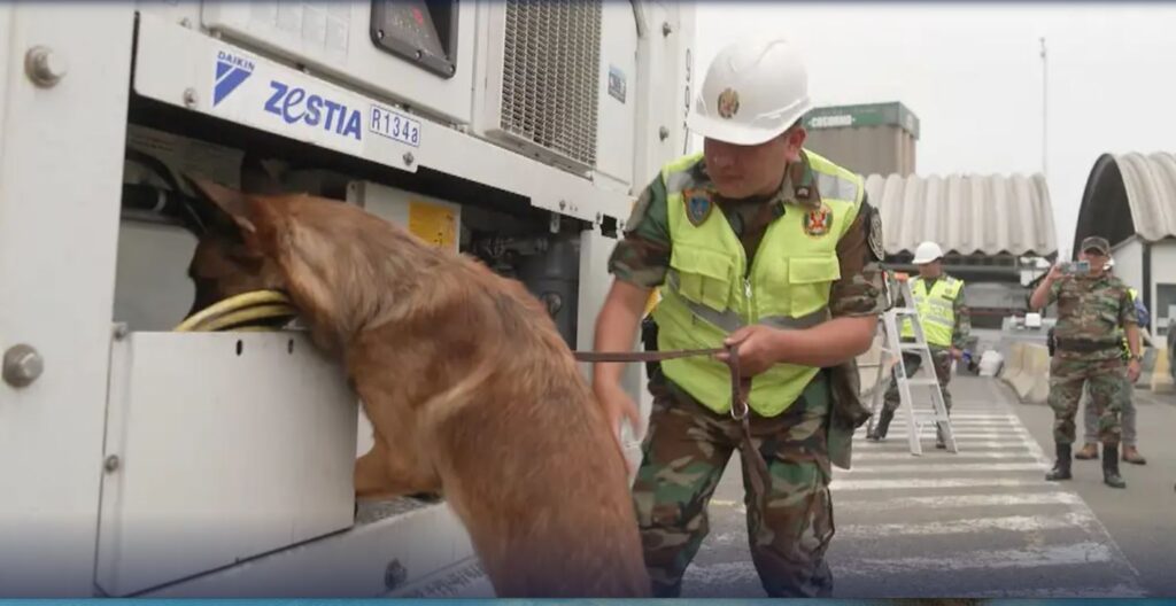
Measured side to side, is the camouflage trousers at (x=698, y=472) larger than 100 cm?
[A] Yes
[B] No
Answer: B
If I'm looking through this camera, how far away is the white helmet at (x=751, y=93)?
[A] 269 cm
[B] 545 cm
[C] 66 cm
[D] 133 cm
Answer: A
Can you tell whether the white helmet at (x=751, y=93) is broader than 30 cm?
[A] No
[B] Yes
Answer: A
